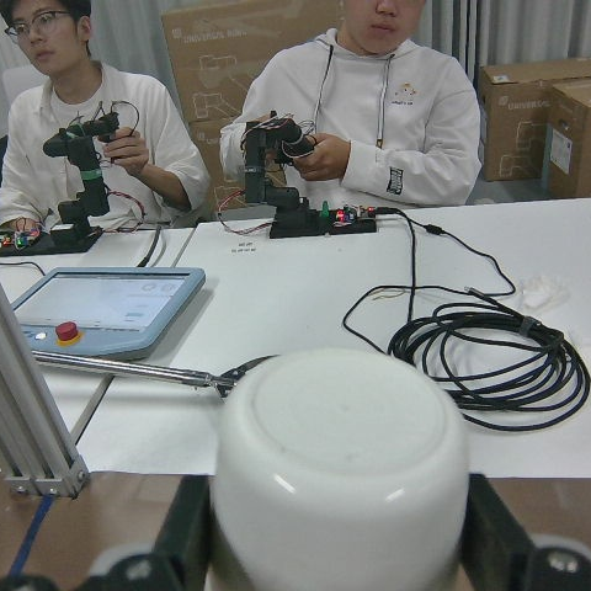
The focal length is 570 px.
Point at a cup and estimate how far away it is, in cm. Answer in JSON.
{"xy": [339, 474], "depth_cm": 11.2}
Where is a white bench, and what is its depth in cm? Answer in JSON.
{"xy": [447, 283], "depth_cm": 86.6}
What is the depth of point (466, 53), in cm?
292.7
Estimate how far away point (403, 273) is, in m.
0.904
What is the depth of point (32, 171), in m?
1.525
